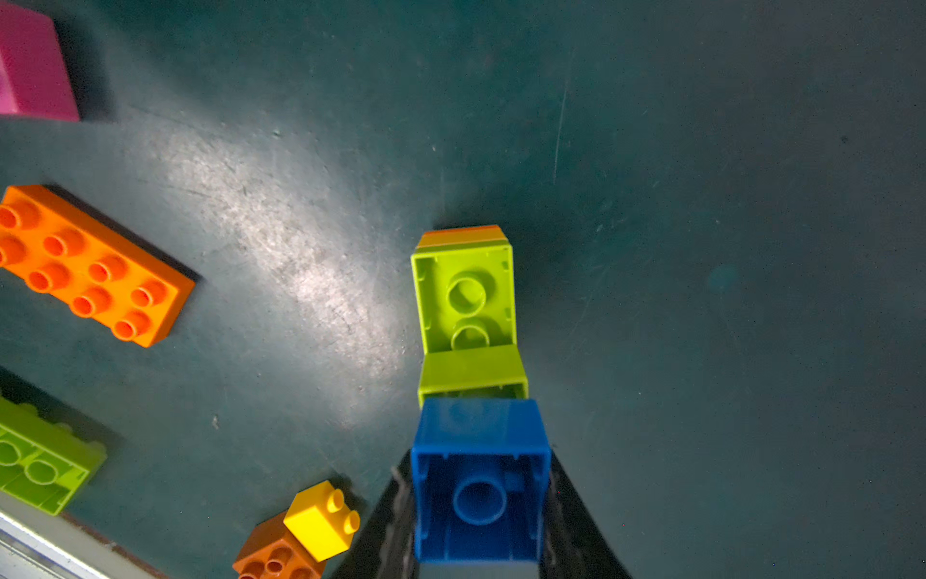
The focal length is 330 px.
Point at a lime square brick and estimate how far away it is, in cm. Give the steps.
Location: (461, 260)
Edge pixels: (416, 293), (513, 284)
Span in pixels = sqrt((513 - 416)^2 + (293 - 284)^2) = 97 px
Real span: about 3.2 cm
Distance from the camera = focal length * real span / span in pixels = 330 * 3.2 / 97 = 10.9 cm
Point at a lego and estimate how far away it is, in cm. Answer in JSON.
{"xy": [123, 270], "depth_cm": 13.2}
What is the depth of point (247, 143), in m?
0.132
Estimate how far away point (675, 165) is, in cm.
14.3
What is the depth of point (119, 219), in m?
0.137
